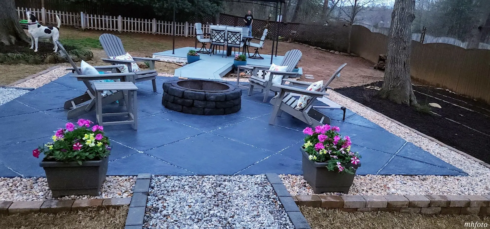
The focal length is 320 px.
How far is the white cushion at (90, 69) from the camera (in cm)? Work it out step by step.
Edge pixels: (81, 61), (99, 73)
Real span ≈ 26.7 cm
Span in pixels = sqrt((99 - 81)^2 + (73 - 61)^2) = 22 px
Depth = focal length * real span / span in pixels = 320 * 26.7 / 22 = 388.4 cm
